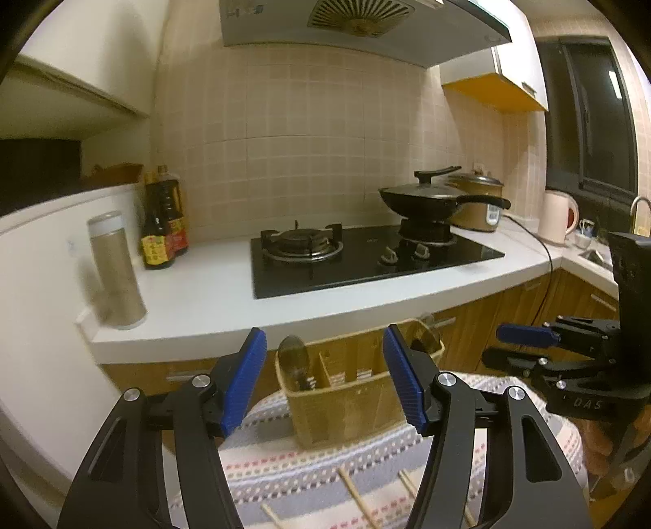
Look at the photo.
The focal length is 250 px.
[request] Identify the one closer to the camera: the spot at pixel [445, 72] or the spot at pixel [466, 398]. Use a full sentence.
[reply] Of the spot at pixel [445, 72] and the spot at pixel [466, 398], nearest the camera position is the spot at pixel [466, 398].
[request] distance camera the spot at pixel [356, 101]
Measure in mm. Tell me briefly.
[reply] The depth of the spot at pixel [356, 101] is 801 mm.
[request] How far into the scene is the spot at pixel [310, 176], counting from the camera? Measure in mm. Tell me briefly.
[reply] The depth of the spot at pixel [310, 176] is 868 mm.
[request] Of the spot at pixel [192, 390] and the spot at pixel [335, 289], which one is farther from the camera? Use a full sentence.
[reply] Between the spot at pixel [335, 289] and the spot at pixel [192, 390], the one lying at greater depth is the spot at pixel [335, 289].
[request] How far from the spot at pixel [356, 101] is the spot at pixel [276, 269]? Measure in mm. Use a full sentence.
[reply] The estimated distance from the spot at pixel [356, 101] to the spot at pixel [276, 269] is 730 mm.
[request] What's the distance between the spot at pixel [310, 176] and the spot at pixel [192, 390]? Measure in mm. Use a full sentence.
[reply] The straight-line distance between the spot at pixel [310, 176] and the spot at pixel [192, 390] is 886 mm.
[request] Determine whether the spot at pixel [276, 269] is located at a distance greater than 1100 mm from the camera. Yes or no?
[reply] no
